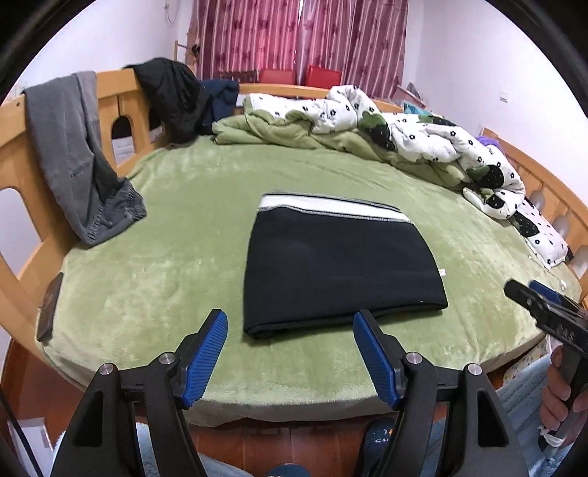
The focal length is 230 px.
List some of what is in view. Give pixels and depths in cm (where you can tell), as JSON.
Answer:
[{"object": "white striped waistband", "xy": [334, 205], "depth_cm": 42.3}, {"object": "green plush bed cover", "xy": [176, 264], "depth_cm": 34.8}, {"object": "wooden bed rail", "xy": [114, 98]}]

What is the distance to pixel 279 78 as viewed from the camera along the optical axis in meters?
1.751

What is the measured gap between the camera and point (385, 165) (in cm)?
84.2

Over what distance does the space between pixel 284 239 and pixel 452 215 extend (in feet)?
2.017

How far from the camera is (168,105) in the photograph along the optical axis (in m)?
0.621

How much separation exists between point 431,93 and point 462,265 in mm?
2375

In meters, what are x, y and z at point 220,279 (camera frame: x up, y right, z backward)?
(-0.037, -0.107, -0.333)

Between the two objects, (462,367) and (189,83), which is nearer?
(462,367)

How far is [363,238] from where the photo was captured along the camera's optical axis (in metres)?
0.373

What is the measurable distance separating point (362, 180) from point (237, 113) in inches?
29.87

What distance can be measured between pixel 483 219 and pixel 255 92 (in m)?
1.198

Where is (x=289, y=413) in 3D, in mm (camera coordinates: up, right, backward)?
(-197, -1, -233)

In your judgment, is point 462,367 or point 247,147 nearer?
point 462,367

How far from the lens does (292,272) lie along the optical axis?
31.1cm

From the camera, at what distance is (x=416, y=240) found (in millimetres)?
383

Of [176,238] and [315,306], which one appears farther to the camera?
[176,238]

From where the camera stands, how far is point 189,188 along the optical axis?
0.545 m

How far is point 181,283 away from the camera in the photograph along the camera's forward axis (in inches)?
12.56
